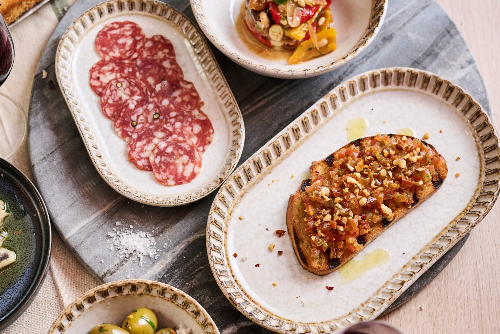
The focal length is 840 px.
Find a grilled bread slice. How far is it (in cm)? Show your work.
Location: (360, 197)
Opposite edges: (293, 246), (431, 145)
Apparent span = sqrt((431 - 293)^2 + (246 - 145)^2) = 171 px
Real span ≈ 15.8 cm
Distance = focal length * real span / apparent span = 840 * 15.8 / 171 = 77.6 cm
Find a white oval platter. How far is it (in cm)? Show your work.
Location: (403, 241)
Opposite edges: (225, 295), (481, 108)
Apparent span = sqrt((481 - 225)^2 + (295 - 108)^2) = 317 px
Real span ≈ 29.9 cm
Distance = focal length * real span / apparent span = 840 * 29.9 / 317 = 79.2 cm
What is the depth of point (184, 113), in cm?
82.4
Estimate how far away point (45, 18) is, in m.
0.865
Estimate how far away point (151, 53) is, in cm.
84.5
